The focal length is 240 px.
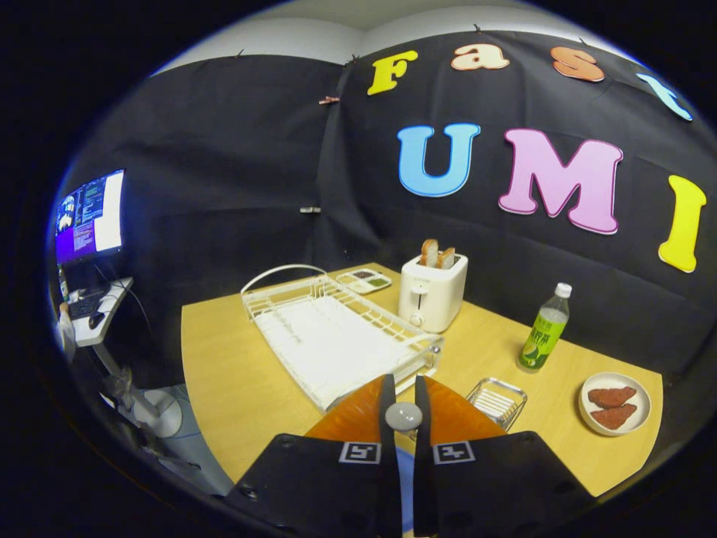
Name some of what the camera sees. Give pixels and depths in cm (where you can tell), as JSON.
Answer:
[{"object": "grey spoon", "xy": [403, 416]}, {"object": "green bottle", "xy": [543, 329], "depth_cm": 31.7}, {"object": "white toaster", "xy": [433, 292], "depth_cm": 46.9}, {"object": "orange plate", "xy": [450, 415]}, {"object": "wooden table", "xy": [238, 373], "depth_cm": 37.9}, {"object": "small tray", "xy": [364, 280], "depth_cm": 75.7}]

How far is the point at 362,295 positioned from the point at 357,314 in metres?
0.138

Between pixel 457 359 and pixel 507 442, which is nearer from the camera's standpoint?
pixel 507 442

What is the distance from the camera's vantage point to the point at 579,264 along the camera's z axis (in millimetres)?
437

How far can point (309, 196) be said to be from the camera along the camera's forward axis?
1.093 metres

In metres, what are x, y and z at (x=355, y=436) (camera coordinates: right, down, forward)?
(-0.005, 0.069, 0.070)

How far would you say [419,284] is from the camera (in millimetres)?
475

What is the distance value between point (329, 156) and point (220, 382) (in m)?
1.087

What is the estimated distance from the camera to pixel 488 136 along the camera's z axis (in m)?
0.540

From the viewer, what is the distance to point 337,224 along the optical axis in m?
1.117

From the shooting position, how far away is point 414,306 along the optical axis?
1.640 feet

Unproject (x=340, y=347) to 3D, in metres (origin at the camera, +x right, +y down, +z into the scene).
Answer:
(-0.038, 0.172, 0.448)

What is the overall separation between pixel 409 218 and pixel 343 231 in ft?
1.218

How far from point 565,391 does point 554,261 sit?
395 millimetres

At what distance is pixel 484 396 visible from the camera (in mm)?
303

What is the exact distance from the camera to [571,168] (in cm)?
39.0

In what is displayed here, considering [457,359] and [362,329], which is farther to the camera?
[362,329]

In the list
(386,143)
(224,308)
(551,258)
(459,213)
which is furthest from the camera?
(386,143)
